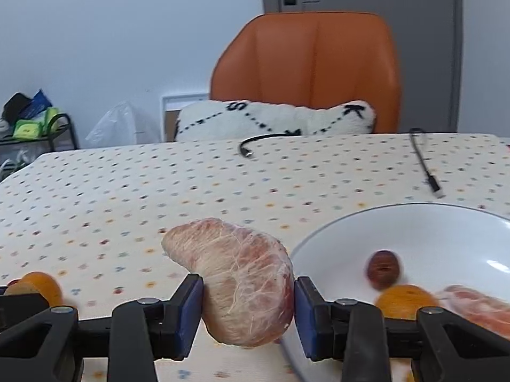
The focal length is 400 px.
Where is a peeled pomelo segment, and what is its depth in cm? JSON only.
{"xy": [240, 282], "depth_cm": 13.4}
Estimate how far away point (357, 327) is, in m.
0.084
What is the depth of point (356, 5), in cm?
153.0
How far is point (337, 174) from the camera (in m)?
0.444
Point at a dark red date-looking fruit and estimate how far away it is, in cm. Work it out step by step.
Position in the image: (384, 267)
Endpoints: (366, 278), (399, 261)
Apparent span = √((399 − 366)² + (278 − 261)²) = 37 px
Physical span ≈ 2.5 cm
Depth = focal length × physical span / apparent span = 400 × 2.5 / 37 = 27.0 cm
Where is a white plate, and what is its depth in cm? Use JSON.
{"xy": [507, 226], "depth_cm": 25.5}
